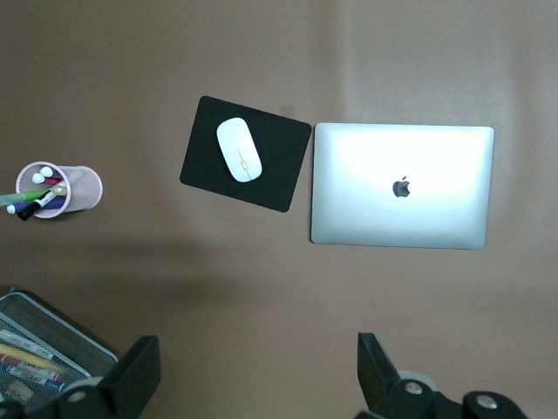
[request] Let me know the depth of the laptop at [401, 185]. (in centimeters)
[reply] 58.5 centimetres
[request] What's the z-distance of the spot at pixel [507, 71] from the camera? (in centimeters)
[reply] 56.3 centimetres
[request] Compute the depth of the spot at pixel [247, 276] in camera coordinates. (in centimeters)
[reply] 62.7 centimetres
